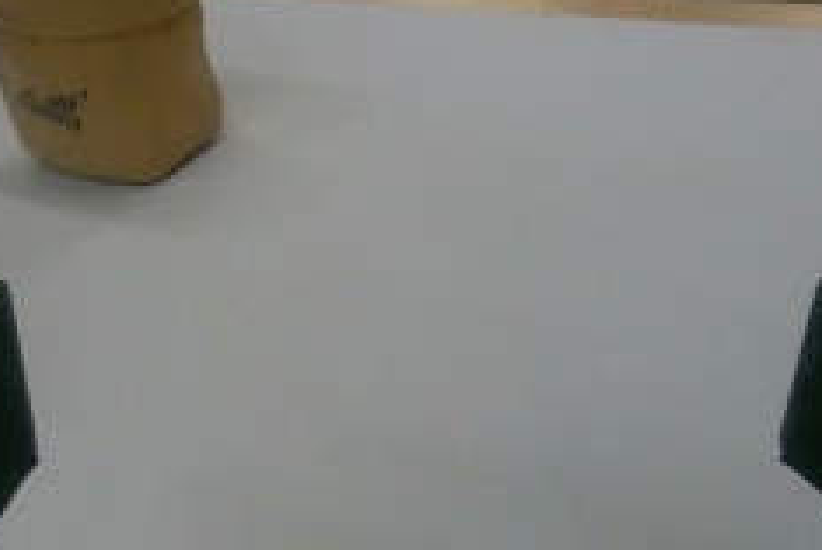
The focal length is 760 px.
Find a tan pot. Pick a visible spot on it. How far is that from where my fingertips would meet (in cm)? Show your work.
Where the fingertips would meet: at (412, 370), depth ≈ 11.2 cm
Tan pot: at (110, 82), depth ≈ 27.0 cm
Ahead = object depth - fingertip depth = 27.0 - 11.2 = 15.8 cm
Right of the fingertips ≈ -9.5 cm
Down from the fingertips ≈ -9.3 cm
Total distance = √(ahead² + right² + down²) = √(15.8² + (-9.5)² + (-9.3)²) = 20.6 cm
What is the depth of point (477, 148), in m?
0.294
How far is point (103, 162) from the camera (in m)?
0.290
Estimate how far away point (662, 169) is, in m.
0.267
